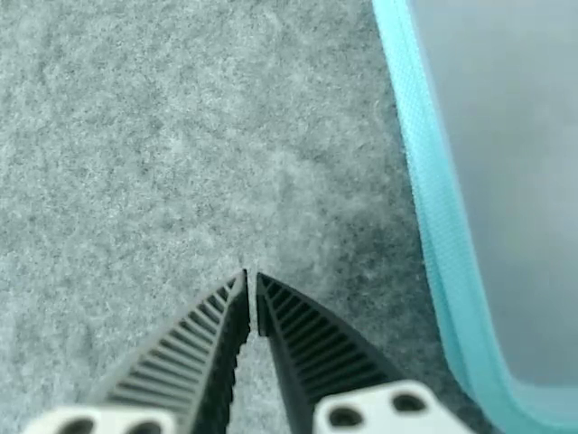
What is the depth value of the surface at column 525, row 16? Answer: About 13.7 cm.
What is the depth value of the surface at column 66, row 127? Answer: About 18.5 cm.
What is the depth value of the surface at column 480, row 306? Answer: About 12.7 cm.
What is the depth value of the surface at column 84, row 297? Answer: About 17.1 cm.
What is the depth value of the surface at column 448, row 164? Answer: About 13.6 cm.
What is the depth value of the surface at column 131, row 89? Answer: About 17.9 cm.
